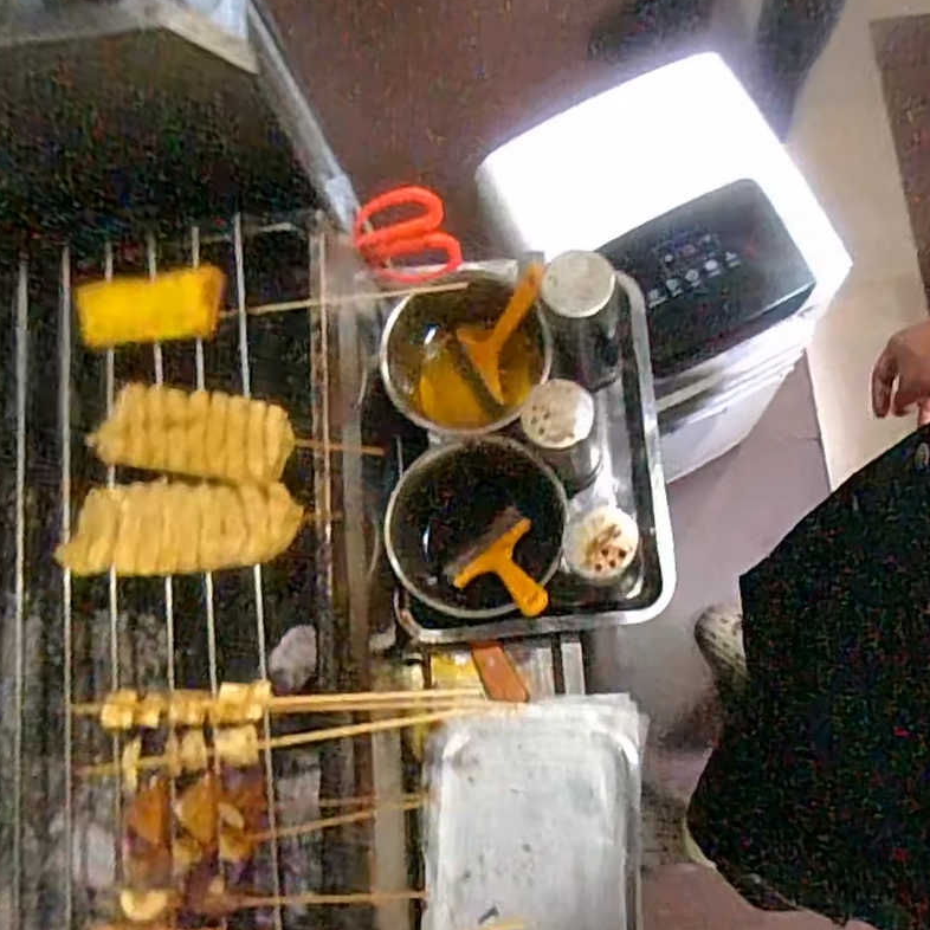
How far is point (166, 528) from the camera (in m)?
0.60
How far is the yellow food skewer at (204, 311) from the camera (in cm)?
63.9
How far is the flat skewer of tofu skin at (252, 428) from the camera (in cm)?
61.8
